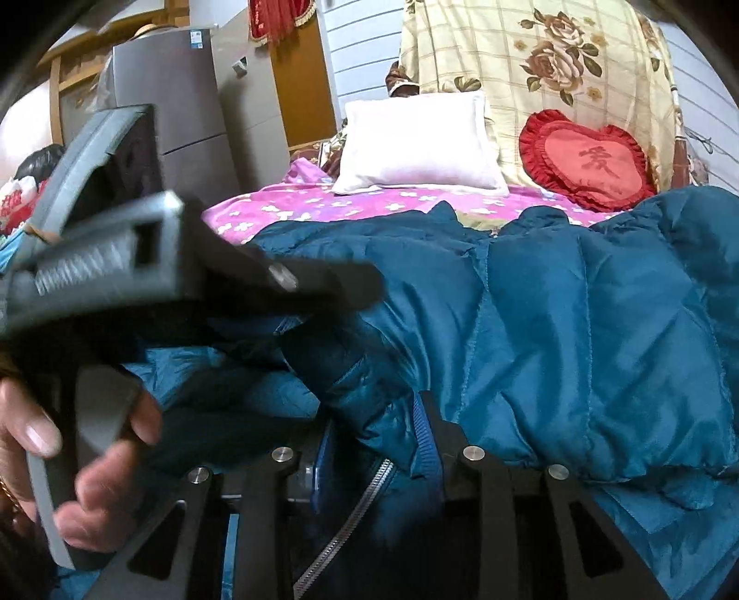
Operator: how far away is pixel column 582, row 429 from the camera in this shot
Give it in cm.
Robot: approx. 9.3 cm
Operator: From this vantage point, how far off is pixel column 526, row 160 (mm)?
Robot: approx. 648 mm
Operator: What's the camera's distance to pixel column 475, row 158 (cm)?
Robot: approx. 56.7 cm
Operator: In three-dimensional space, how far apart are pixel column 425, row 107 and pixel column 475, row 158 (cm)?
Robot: approx. 22.5 cm
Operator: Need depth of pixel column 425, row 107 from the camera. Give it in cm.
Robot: approx. 60.2 cm
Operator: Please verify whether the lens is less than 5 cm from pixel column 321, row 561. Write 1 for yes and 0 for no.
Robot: 0
